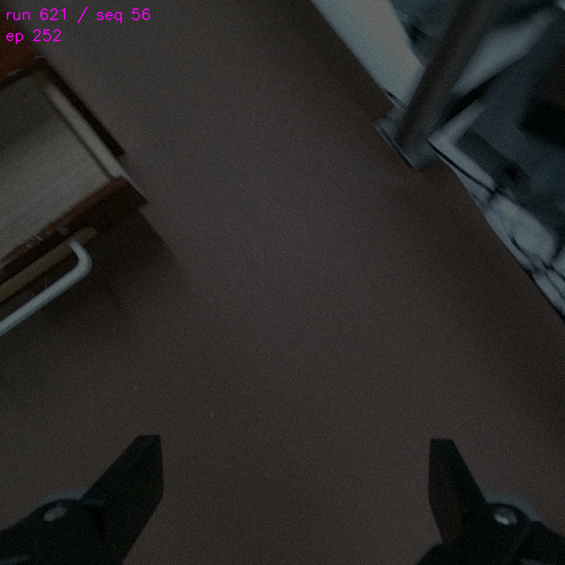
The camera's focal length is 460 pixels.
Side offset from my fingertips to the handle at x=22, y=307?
Something like 29.9 cm left.
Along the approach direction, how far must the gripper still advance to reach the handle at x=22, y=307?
Around 30.1 cm to go.
